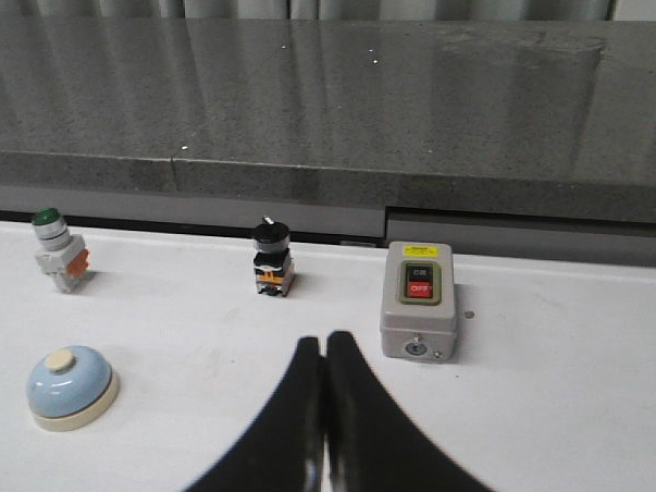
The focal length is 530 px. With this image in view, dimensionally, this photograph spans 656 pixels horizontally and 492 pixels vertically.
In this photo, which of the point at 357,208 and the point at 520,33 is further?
the point at 520,33

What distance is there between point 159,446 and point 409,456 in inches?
14.17

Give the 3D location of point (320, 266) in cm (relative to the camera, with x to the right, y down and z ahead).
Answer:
(-0.8, 2.1, 55.0)

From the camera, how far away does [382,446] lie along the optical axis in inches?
2.85

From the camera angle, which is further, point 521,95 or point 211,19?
point 211,19

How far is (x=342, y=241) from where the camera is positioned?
58.6cm

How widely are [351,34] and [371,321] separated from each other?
0.627 meters

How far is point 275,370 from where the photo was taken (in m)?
0.440

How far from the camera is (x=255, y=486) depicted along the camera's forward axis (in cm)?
6.4

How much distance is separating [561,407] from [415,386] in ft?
0.348

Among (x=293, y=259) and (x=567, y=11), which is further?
(x=567, y=11)

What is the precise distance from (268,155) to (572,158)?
29.9 centimetres

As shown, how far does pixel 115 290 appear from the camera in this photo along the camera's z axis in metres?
0.528

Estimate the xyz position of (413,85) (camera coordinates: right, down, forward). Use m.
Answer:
(0.114, -0.214, 0.711)

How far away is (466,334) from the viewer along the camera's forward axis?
46.6 centimetres

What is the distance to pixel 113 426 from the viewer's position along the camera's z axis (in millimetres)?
400

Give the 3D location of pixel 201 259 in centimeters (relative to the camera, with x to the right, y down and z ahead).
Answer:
(-13.3, 1.4, 56.4)

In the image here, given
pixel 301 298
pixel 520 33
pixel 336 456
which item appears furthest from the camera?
pixel 520 33

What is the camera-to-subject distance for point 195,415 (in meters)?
0.407

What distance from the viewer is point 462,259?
1.807 ft

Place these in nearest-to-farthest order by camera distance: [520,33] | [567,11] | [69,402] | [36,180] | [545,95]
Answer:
[69,402], [36,180], [545,95], [520,33], [567,11]

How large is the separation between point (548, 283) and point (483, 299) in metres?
0.070

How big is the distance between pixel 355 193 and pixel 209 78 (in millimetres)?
349
